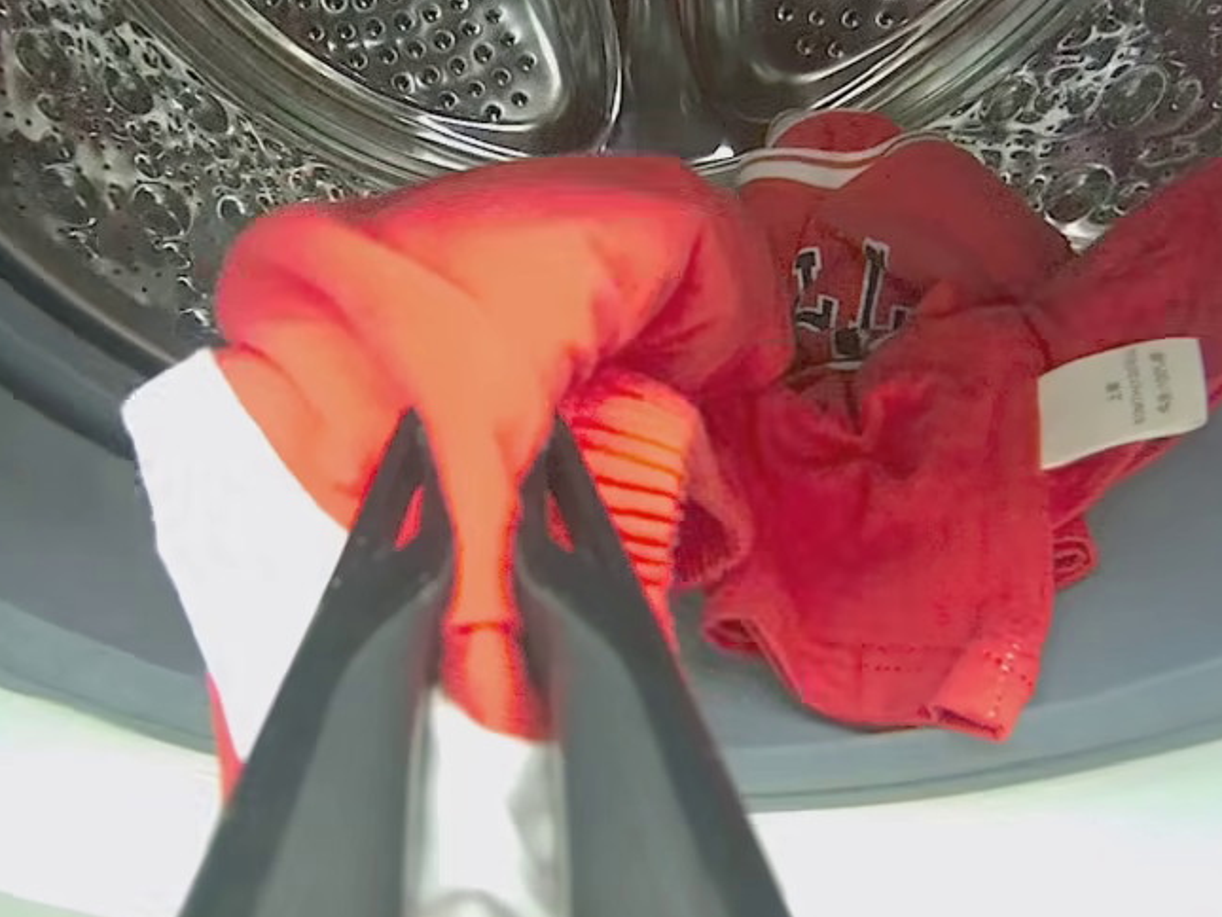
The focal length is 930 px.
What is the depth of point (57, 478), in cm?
19.6
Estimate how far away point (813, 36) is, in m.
0.437
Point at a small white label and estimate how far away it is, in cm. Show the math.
Position in the image: (1122, 398)
Edge pixels: (1105, 350), (1130, 442)
Size in the image = √((1130 - 1105)² + (442 - 350)²) = 95 px
Physical size ≈ 1.9 cm
Depth = focal length × physical size / size in the image = 930 × 1.9 / 95 = 18.6 cm
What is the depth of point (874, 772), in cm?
18.8
